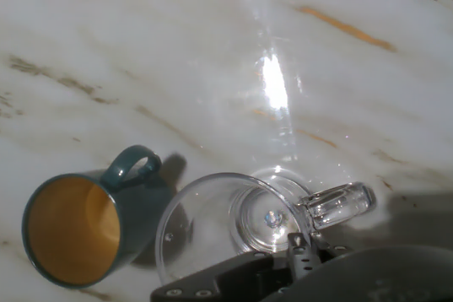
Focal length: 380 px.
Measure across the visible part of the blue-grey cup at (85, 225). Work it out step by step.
Actual span ≈ 12.5 cm
Edges: (25, 250), (171, 191)
Span in pixels = sqrt((171 - 25)^2 + (250 - 191)^2) = 157 px
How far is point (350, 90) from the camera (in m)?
0.331
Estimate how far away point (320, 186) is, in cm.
34.0
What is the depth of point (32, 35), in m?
0.392
